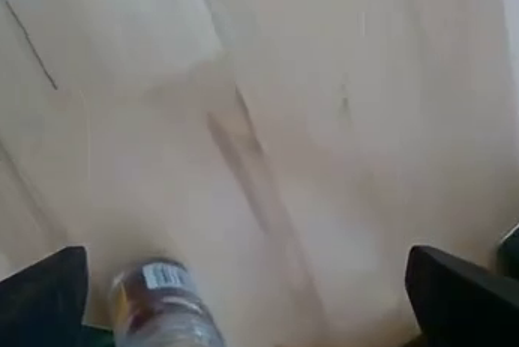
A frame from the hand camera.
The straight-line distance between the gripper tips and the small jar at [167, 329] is 8.8 centimetres.
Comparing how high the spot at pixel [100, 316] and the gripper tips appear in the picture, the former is lower.
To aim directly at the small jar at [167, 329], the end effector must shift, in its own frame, down.
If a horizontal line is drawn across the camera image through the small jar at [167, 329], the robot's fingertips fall above it.
